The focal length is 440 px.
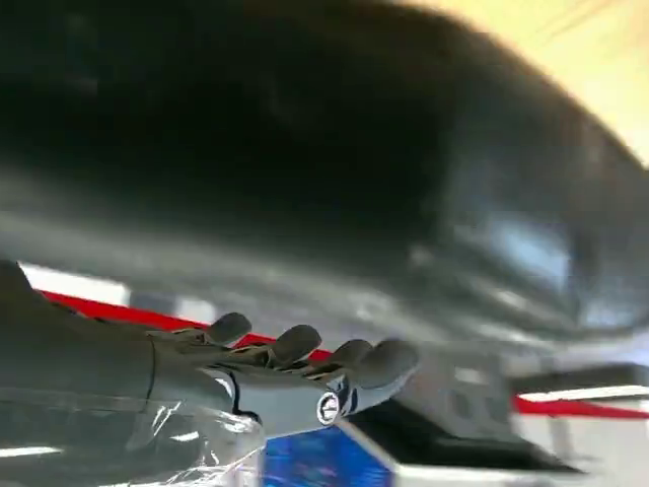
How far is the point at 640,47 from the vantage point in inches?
13.30

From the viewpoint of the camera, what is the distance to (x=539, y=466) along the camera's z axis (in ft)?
2.97

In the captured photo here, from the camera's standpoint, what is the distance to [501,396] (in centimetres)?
98.6

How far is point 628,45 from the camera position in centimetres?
33.5

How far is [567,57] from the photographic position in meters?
0.34
